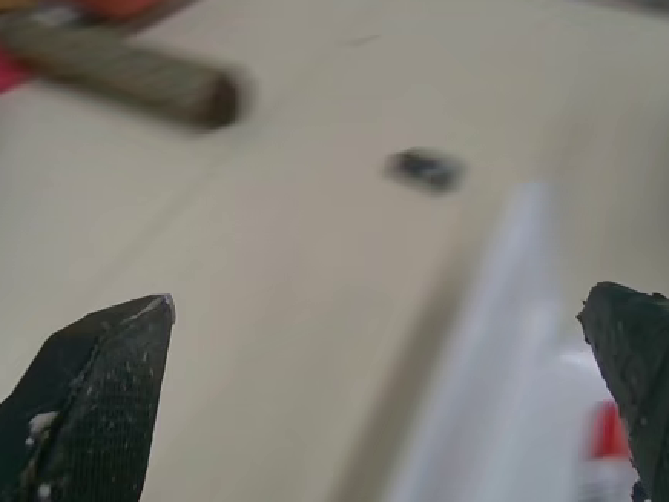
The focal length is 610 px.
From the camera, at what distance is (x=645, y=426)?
0.08m

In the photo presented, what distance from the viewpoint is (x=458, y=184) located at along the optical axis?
14.92 inches

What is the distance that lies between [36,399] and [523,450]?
9.19 inches

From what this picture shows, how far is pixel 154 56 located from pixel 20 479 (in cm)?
40.4

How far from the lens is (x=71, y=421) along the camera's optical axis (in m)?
0.07

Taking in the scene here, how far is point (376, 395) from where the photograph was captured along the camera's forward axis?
276mm

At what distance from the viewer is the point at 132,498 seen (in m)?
0.08

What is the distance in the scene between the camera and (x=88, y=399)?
0.223 feet

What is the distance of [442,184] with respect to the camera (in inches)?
14.92

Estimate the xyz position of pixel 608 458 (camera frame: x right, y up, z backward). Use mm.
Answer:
(116, -88, -257)

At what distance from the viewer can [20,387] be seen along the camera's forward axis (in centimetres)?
6.9

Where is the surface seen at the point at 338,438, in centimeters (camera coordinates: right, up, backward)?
(0.2, -8.0, -26.1)

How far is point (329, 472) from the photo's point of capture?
0.25 m

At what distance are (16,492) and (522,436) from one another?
242 mm

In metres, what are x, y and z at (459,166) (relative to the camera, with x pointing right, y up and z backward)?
(0.080, 0.054, -0.391)
